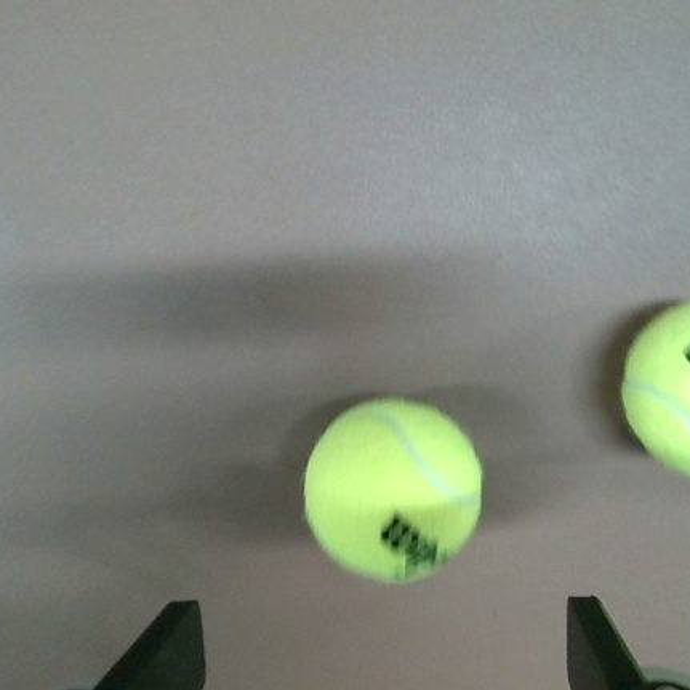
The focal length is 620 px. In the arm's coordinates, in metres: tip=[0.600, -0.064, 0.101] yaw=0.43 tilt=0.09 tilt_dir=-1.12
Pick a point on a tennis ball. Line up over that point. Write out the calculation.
Tennis ball: pixel (393, 471)
Where the gripper would land: (392, 532)
Gap right in the picture ≈ 0.001 m
Gap up in the picture ≈ 0.021 m
Picture right, in the arm's axes = (cos(yaw), sin(yaw)) = (cos(0.43), sin(0.43)) = (0.909, 0.417)
Picture up, in the arm's axes = (-sin(yaw), cos(yaw)) = (-0.417, 0.909)
Move = gap right × picture right + gap up × picture up = 0.001 × (0.909, 0.417) + 0.021 × (-0.417, 0.909) = (-0.008, 0.020) m
Goal = tip + move = (0.600, -0.064) + (-0.008, 0.020) = (0.592, -0.044) m
Distance to move = √((-0.008)² + 0.020²) = 0.022 m
Lined up already (within 0.02 m)? 0.022 ≥ 0.02, so no
